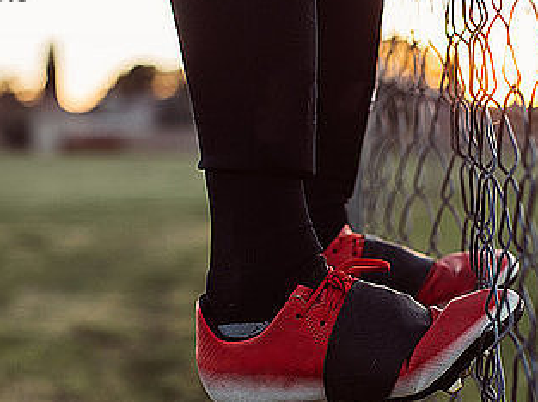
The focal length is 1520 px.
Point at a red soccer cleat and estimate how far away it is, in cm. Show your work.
Position in the image: (348, 346)
Opposite edges: (200, 373), (516, 315)
Span in the image = √((516 − 200)² + (373 − 315)²) = 321 px
True span ≈ 26.5 cm
Distance = focal length × true span / span in the image = 1520 × 26.5 / 321 = 125.5 cm
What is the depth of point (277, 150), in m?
1.20
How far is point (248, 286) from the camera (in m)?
1.27
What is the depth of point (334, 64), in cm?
140.6
